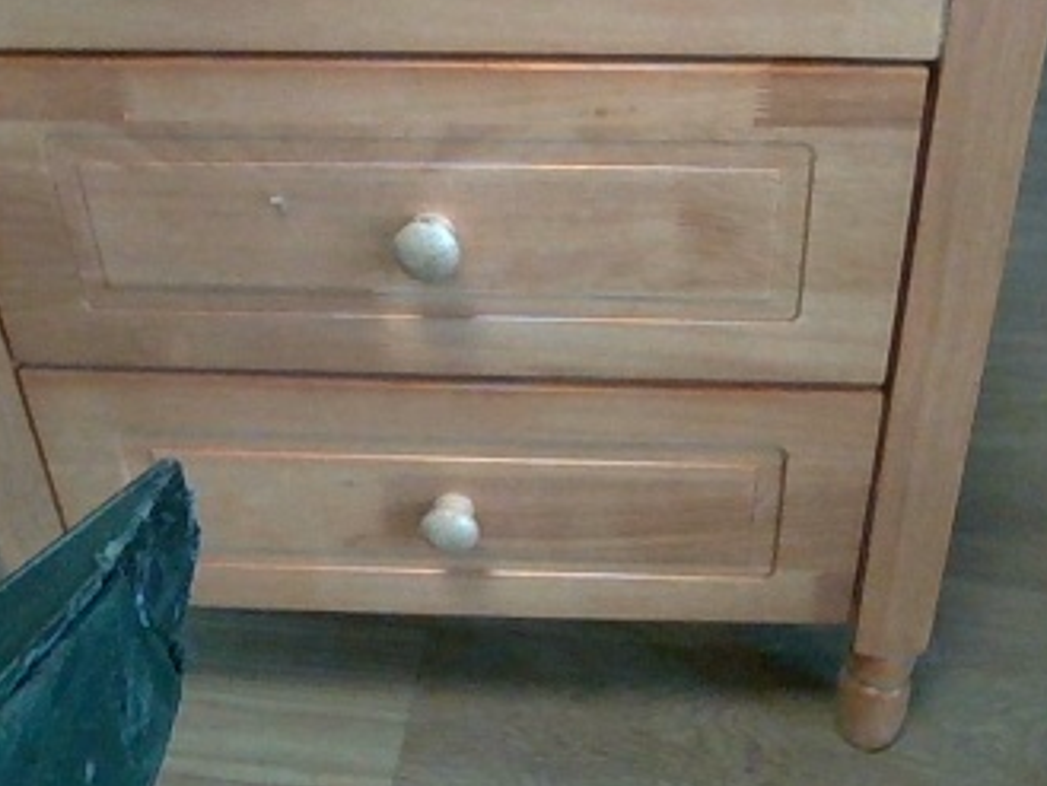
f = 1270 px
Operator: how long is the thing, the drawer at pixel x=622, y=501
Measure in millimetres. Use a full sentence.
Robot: The longest visible dimension of the drawer at pixel x=622, y=501 is 369 millimetres.
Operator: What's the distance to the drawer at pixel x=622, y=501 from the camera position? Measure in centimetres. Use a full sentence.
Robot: The camera is separated from the drawer at pixel x=622, y=501 by 57.3 centimetres.
